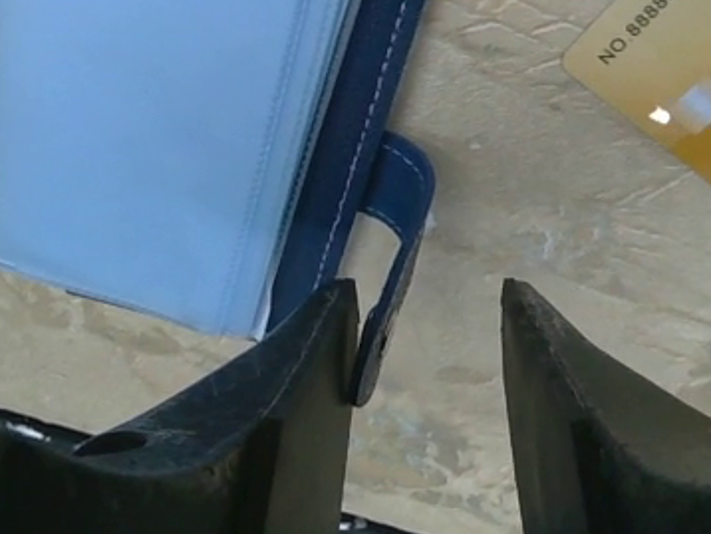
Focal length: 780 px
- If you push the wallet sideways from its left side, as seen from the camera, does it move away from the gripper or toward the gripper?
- toward the gripper
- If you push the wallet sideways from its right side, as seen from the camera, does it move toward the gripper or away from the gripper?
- away from the gripper
